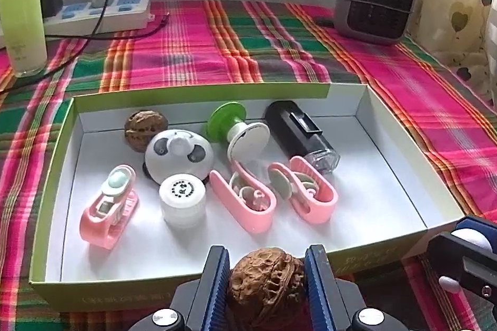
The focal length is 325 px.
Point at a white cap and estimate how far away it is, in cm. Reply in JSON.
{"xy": [183, 199], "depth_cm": 17.4}
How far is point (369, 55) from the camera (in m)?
0.405
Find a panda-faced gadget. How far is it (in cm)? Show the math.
Location: (178, 152)
Opposite edges: (143, 158), (214, 153)
Apparent span = sqrt((214 - 143)**2 + (158 - 153)**2) = 71 px
True span ~ 4.6 cm
Distance from the camera = focal length * true span / apparent span = 325 * 4.6 / 71 = 21.1 cm
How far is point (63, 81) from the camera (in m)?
0.271
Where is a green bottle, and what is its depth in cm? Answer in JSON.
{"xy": [21, 15], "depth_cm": 22.9}
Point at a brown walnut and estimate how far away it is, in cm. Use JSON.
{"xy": [266, 291], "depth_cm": 10.0}
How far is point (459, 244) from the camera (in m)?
0.120
